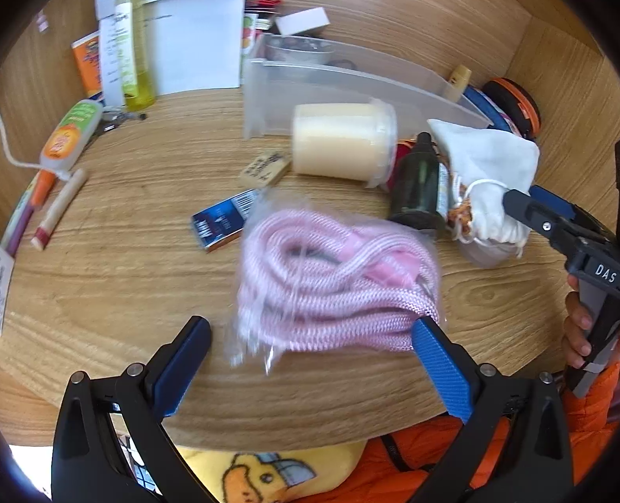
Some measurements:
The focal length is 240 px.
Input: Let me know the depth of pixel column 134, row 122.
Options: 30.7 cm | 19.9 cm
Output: 19.9 cm
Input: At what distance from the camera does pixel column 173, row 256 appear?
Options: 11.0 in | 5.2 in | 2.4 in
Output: 5.2 in
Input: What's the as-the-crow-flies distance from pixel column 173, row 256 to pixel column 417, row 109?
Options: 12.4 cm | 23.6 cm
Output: 23.6 cm
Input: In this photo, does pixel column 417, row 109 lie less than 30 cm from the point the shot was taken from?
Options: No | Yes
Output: Yes
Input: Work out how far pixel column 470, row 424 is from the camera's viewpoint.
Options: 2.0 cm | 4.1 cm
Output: 4.1 cm
